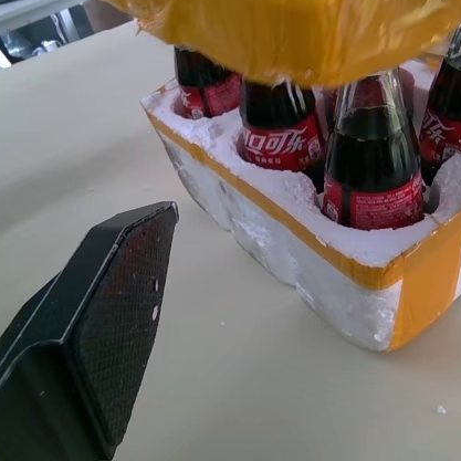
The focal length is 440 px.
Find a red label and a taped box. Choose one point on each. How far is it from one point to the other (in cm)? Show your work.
Red label: at (393, 209), depth ≈ 20.4 cm
Taped box: at (379, 284), depth ≈ 19.3 cm
Difference across the image ≈ 3.4 cm
Depth difference = 20.4 - 19.3 = 1.1 cm
Total distance = √(difference across the image² + depth difference²) = √(3.4² + 1.1²) = 3.6 cm
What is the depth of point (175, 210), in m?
0.103
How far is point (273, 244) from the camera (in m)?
0.272
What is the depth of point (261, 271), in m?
0.328
